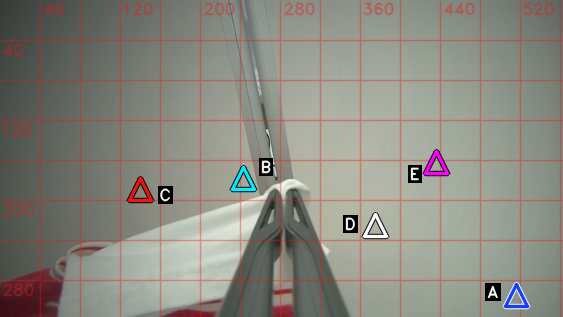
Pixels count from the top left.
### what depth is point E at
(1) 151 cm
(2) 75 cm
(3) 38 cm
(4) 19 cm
3

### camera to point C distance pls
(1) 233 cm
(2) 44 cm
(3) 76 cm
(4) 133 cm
2

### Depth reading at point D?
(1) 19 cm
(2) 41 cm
2

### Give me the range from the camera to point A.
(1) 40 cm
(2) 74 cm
1

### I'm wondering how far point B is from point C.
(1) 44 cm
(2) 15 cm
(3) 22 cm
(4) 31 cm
3

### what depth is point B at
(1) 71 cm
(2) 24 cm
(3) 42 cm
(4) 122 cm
3

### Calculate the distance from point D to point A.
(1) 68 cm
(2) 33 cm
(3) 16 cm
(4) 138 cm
2

